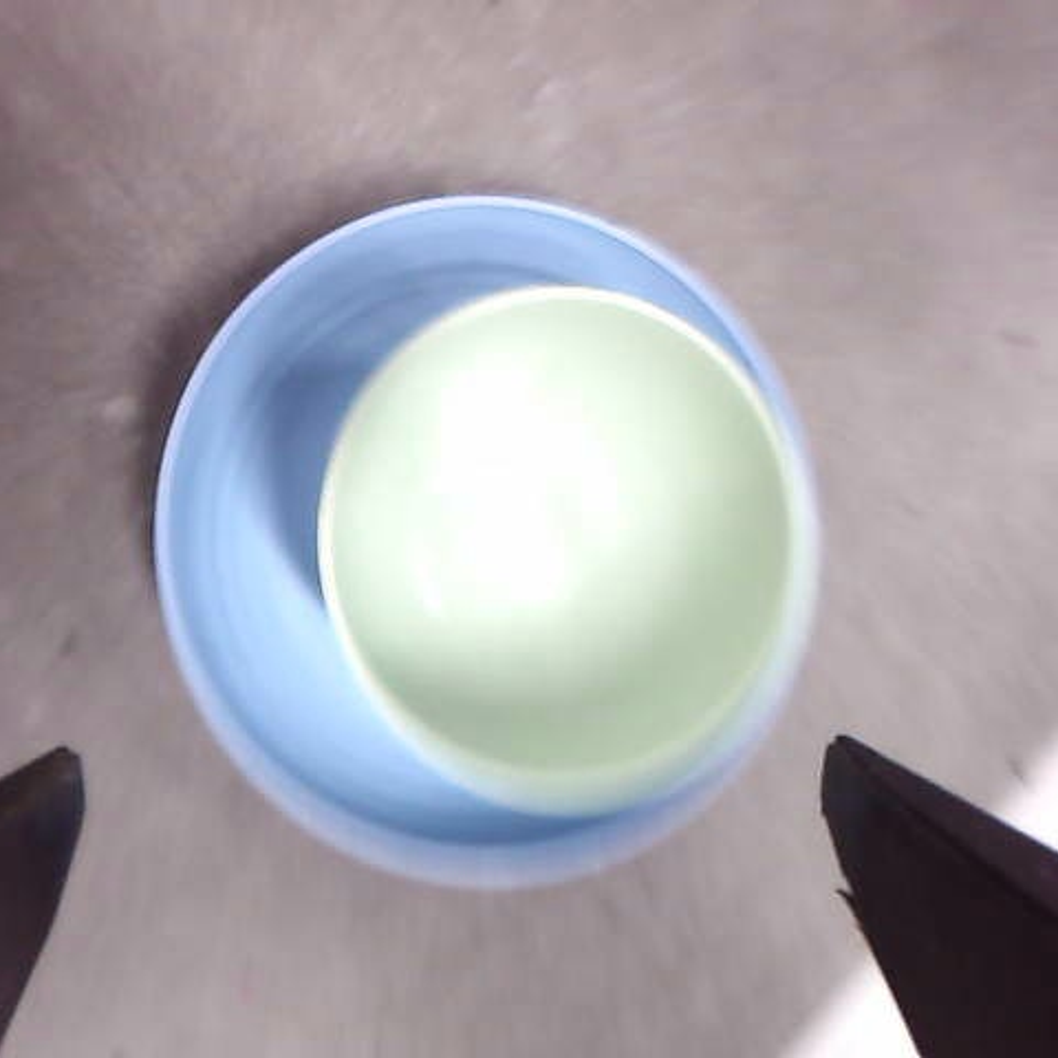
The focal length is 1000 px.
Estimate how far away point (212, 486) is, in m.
0.281
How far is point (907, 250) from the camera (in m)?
0.366
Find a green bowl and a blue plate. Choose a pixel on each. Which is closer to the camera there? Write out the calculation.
Green bowl: at (560, 538), depth: about 32.2 cm
Blue plate: at (281, 699), depth: about 28.7 cm
Compare the depths: 28.7 < 32.2
Closer: blue plate
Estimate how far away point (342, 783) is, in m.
0.287
